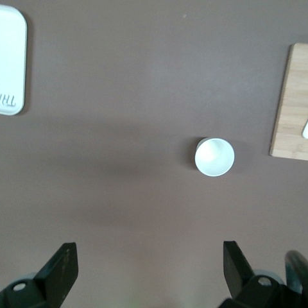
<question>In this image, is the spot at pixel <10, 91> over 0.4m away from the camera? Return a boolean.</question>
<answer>true</answer>
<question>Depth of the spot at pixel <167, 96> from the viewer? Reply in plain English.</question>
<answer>From the lens, the spot at pixel <167, 96> is about 54.5cm away.</answer>
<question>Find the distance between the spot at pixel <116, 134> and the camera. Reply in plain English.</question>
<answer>Seen from the camera, the spot at pixel <116, 134> lies at a depth of 57.2cm.</answer>
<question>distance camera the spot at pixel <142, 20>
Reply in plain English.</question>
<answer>The z-distance from the camera to the spot at pixel <142, 20> is 51.7cm.</answer>
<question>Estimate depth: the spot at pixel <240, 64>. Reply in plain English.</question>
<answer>From where the picture was taken, the spot at pixel <240, 64> is about 51.9cm away.</answer>
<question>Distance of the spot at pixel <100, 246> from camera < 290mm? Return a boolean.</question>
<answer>false</answer>
